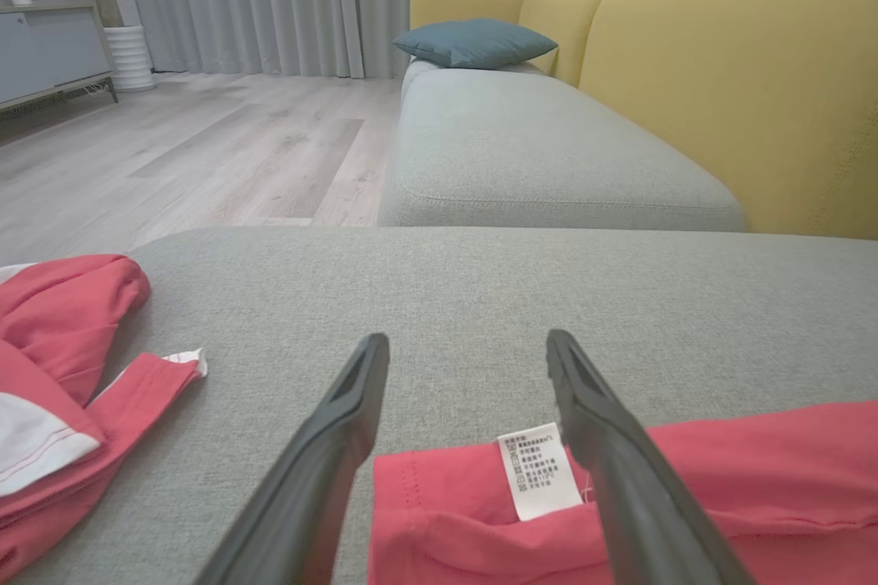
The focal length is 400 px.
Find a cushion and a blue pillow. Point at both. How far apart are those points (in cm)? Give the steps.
Cushion: pixel (730, 325), depth ≈ 26.9 cm
Blue pillow: pixel (489, 44), depth ≈ 144.1 cm
Offset in the image plane ≈ 98.3 cm
Depth offset = 144.1 − 26.9 = 117.2 cm
Distance = √(offset in the image plane² + depth offset²) = √(98.3² + 117.2²) = 153.0 cm
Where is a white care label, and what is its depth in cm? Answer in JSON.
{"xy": [544, 493], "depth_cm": 15.4}
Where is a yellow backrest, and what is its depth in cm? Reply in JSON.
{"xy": [817, 93], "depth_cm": 52.8}
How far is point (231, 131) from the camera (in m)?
1.877
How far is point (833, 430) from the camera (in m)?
0.178
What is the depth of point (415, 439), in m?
0.193
